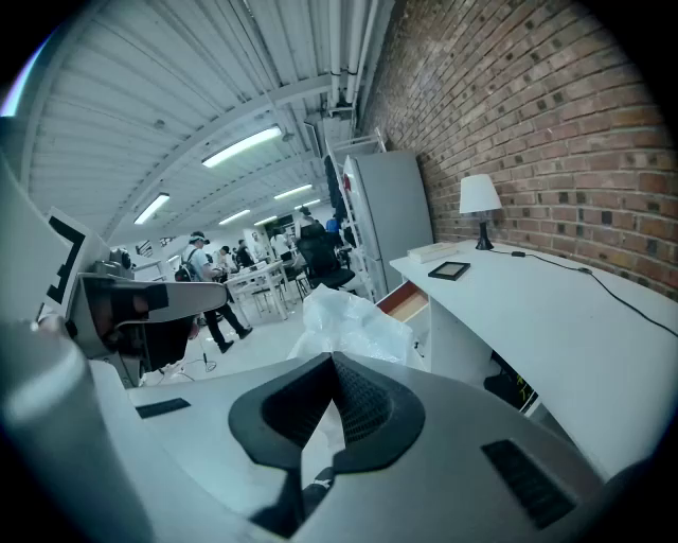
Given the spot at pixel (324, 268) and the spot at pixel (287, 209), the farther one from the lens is the spot at pixel (287, 209).
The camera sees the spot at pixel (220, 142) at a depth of 5.6 ft.
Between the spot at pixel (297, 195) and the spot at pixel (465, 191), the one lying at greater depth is the spot at pixel (297, 195).
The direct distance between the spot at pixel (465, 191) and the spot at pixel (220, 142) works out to 10.0 ft.
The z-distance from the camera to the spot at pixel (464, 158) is 2.2 ft.
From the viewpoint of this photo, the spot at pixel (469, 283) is 1.4 ft away.
